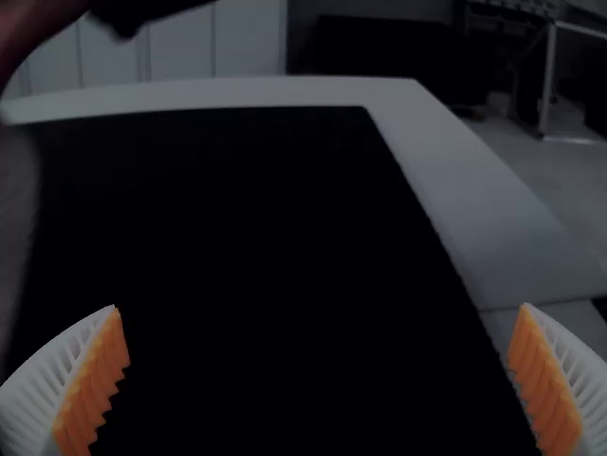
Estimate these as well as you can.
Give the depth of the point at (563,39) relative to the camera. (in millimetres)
The camera is 2957mm from the point at (563,39).

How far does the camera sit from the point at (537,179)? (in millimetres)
Roughly 2525mm.

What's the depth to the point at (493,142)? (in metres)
2.918m, roughly.

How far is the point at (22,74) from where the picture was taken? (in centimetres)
Around 310.9cm.

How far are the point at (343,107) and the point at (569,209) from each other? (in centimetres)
~184.0cm

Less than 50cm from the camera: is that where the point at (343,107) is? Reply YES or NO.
NO

